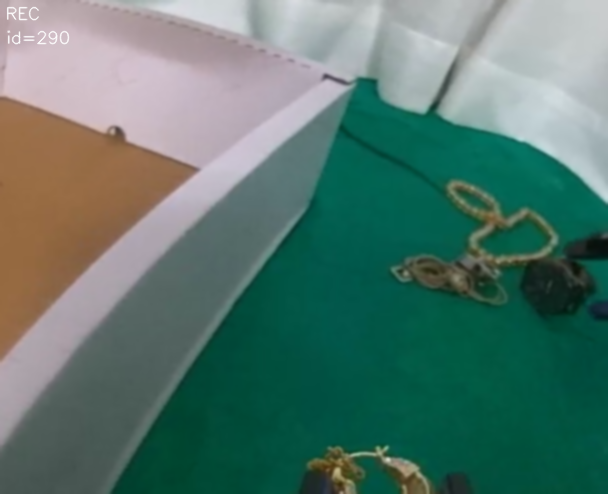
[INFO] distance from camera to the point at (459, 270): 34.8 centimeters.
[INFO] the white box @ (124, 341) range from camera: 14.1 centimeters.
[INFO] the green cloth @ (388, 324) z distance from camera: 29.1 centimeters.
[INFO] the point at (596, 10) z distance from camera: 47.6 centimeters.
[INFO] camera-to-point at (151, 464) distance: 18.9 centimeters.
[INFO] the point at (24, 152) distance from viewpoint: 32.4 centimeters.
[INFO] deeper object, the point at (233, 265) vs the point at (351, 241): The point at (351, 241).
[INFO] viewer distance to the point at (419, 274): 33.5 centimeters.
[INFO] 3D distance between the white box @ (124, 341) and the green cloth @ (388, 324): 18.3 centimeters.
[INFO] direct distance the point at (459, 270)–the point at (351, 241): 7.9 centimeters.
